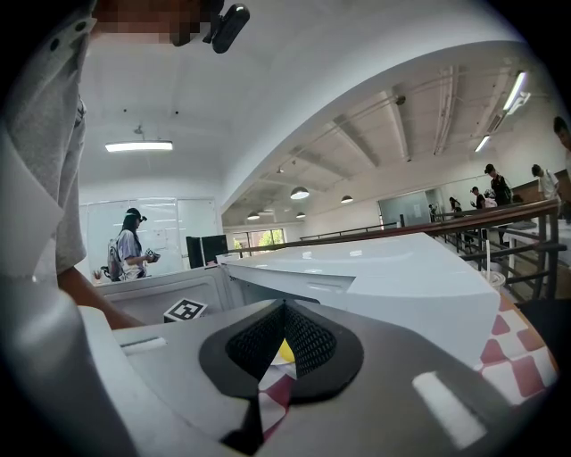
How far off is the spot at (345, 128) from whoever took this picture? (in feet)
about 9.4 ft
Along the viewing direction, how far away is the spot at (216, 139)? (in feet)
about 8.0 ft
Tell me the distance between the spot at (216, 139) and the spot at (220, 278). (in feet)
about 10.9 ft
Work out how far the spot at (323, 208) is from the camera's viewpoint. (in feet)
about 17.6 ft
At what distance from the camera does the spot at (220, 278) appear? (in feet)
about 1.1 ft
